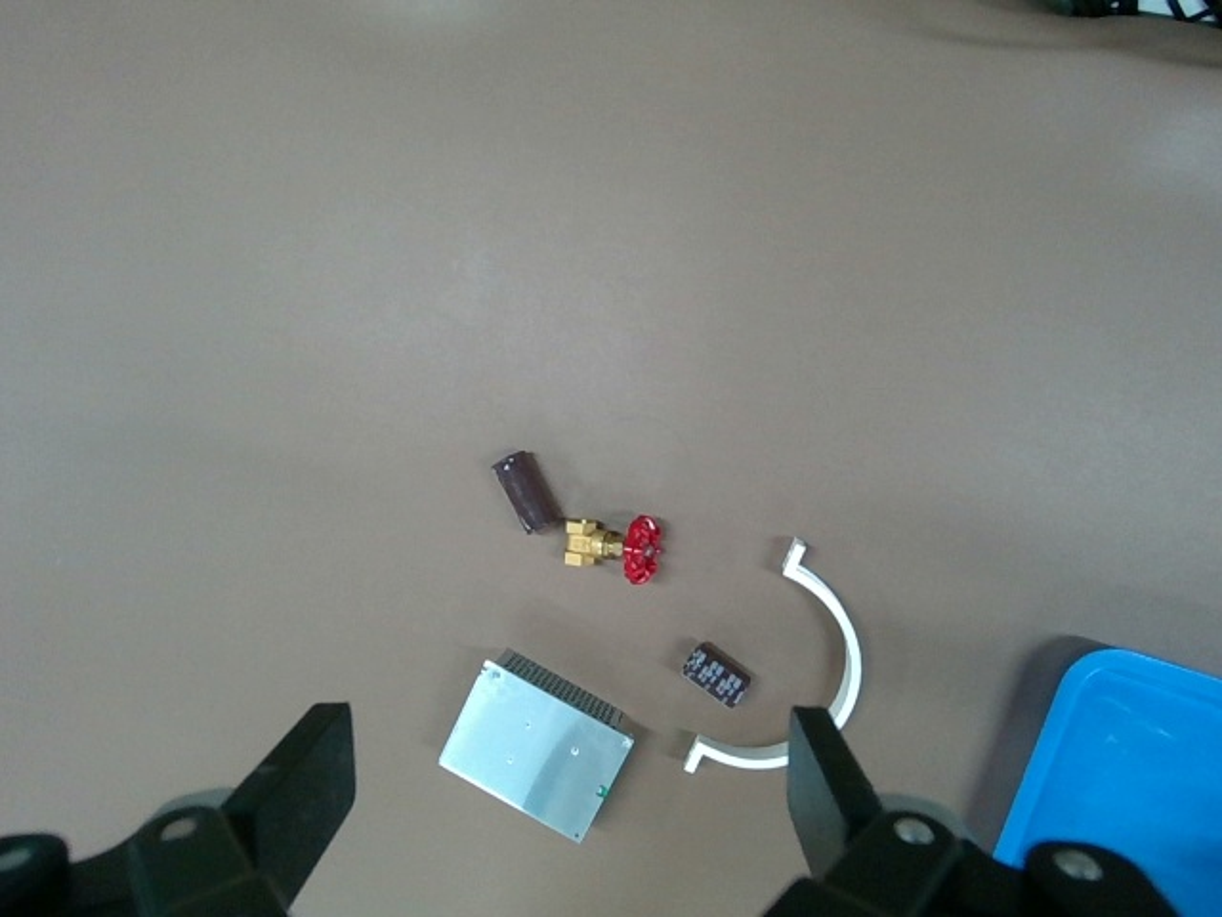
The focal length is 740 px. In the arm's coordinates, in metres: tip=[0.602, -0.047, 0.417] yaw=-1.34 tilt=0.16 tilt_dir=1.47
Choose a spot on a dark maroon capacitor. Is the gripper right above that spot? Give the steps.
Dark maroon capacitor: pixel (520, 476)
Spot straight below the gripper: (684, 525)
Error right in the picture ≈ -0.124 m
Error up in the picture ≈ 0.040 m
Picture right, in the arm's axes = (cos(yaw), sin(yaw)) = (cos(-1.34), sin(-1.34)) = (0.229, -0.973)
Picture up, in the arm's axes = (-sin(yaw), cos(yaw)) = (0.973, 0.229)
Move = error right × picture right + error up × picture up = -0.124 × (0.229, -0.973) + 0.040 × (0.973, 0.229) = (0.011, 0.130) m
New position = tip + move = (0.602, -0.047) + (0.011, 0.130) = (0.613, 0.083) m
Distance to move = √(0.011² + 0.130²) = 0.130 m
Lined up (within 0.02 m)? 0.130 ≥ 0.02, so no
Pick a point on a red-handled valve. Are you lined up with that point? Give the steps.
Red-handled valve: pixel (642, 539)
Spot straight below the gripper: (684, 525)
Error right in the picture ≈ -0.028 m
Error up in the picture ≈ -0.007 m
Picture right, in the arm's axes = (cos(yaw), sin(yaw)) = (cos(-1.34), sin(-1.34)) = (0.229, -0.973)
Picture up, in the arm's axes = (-sin(yaw), cos(yaw)) = (0.973, 0.229)
Move = error right × picture right + error up × picture up = -0.028 × (0.229, -0.973) + (-0.007) × (0.973, 0.229) = (-0.013, 0.026) m
New position = tip + move = (0.602, -0.047) + (-0.013, 0.026) = (0.589, -0.021) m
Distance to move = √((-0.013)² + 0.026²) = 0.029 m
Lined up (within 0.02 m)? 0.029 ≥ 0.02, so no
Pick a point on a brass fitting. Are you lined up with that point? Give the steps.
Brass fitting: pixel (592, 543)
Spot straight below the gripper: (684, 525)
Error right in the picture ≈ -0.068 m
Error up in the picture ≈ -0.012 m
Picture right, in the arm's axes = (cos(yaw), sin(yaw)) = (cos(-1.34), sin(-1.34)) = (0.229, -0.973)
Picture up, in the arm's axes = (-sin(yaw), cos(yaw)) = (0.973, 0.229)
Move = error right × picture right + error up × picture up = -0.068 × (0.229, -0.973) + (-0.012) × (0.973, 0.229) = (-0.027, 0.063) m
New position = tip + move = (0.602, -0.047) + (-0.027, 0.063) = (0.575, 0.016) m
Distance to move = √((-0.027)² + 0.063²) = 0.069 m
Lined up (within 0.02 m)? 0.069 ≥ 0.02, so no
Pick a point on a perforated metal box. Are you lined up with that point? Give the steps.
Perforated metal box: pixel (541, 744)
Spot straight below the gripper: (684, 525)
Error right in the picture ≈ -0.111 m
Error up in the picture ≈ -0.167 m
Picture right, in the arm's axes = (cos(yaw), sin(yaw)) = (cos(-1.34), sin(-1.34)) = (0.229, -0.973)
Picture up, in the arm's axes = (-sin(yaw), cos(yaw)) = (0.973, 0.229)
Move = error right × picture right + error up × picture up = -0.111 × (0.229, -0.973) + (-0.167) × (0.973, 0.229) = (-0.188, 0.070) m
New position = tip + move = (0.602, -0.047) + (-0.188, 0.070) = (0.414, 0.023) m
Distance to move = √((-0.188)² + 0.070²) = 0.201 m
Lined up (within 0.02 m)? 0.201 ≥ 0.02, so no
